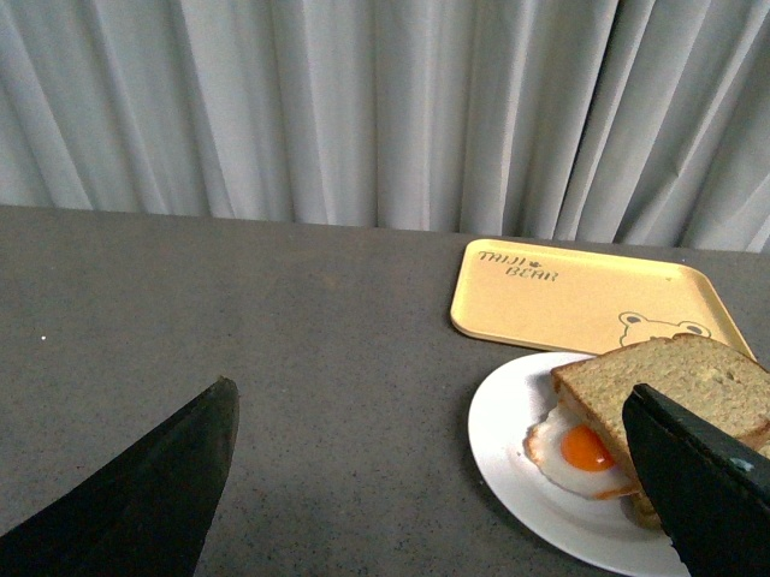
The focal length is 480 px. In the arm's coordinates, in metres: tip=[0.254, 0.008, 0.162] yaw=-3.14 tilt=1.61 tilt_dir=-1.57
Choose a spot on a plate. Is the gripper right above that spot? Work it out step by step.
Plate: at (511, 451)
Where the gripper would land: below the picture
Offset right in the picture ≈ 0.099 m
Offset up in the picture ≈ 0.198 m
Picture right, in the arm's axes = (cos(yaw), sin(yaw)) = (cos(-3.14), sin(-3.14)) = (-1.000, -0.002)
Picture up, in the arm's axes = (-sin(yaw), cos(yaw)) = (0.002, -1.000)
Move = offset right * picture right + offset up * picture up = 0.099 * (-1.000, -0.002) + 0.198 * (0.002, -1.000) = (-0.099, -0.198) m
New position = tip + move = (0.254, 0.008) + (-0.099, -0.198) = (0.155, -0.190) m
Distance to move = sqrt((-0.099)^2 + (-0.198)^2) = 0.221 m
Lined up (within 0.02 m)? 0.221 >= 0.02, so no
